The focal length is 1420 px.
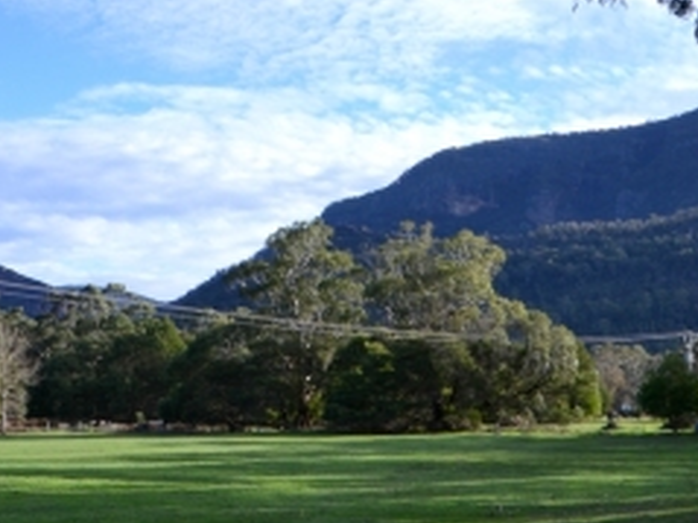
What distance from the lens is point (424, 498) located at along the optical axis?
83.4 feet

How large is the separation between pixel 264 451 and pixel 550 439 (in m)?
19.9

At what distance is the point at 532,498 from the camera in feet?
82.6

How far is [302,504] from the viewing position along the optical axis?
24292 millimetres

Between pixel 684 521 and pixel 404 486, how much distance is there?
10.7 meters

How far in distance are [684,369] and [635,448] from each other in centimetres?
2353

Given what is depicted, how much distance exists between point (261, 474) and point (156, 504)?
9639 mm

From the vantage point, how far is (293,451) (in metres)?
51.6

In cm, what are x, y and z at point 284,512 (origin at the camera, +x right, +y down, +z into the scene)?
(-101, 395, 2243)

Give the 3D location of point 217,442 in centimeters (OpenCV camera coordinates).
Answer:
(-590, 812, 6395)

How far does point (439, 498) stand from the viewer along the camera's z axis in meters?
25.3

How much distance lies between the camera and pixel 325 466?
38.9 metres

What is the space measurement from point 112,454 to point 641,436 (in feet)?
95.6

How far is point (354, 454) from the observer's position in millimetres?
48473

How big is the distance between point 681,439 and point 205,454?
83.9 feet

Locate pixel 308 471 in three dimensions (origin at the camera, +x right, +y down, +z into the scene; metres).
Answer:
(-1.02, 5.23, 35.45)

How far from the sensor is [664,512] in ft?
68.5

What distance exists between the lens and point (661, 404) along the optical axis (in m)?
74.5
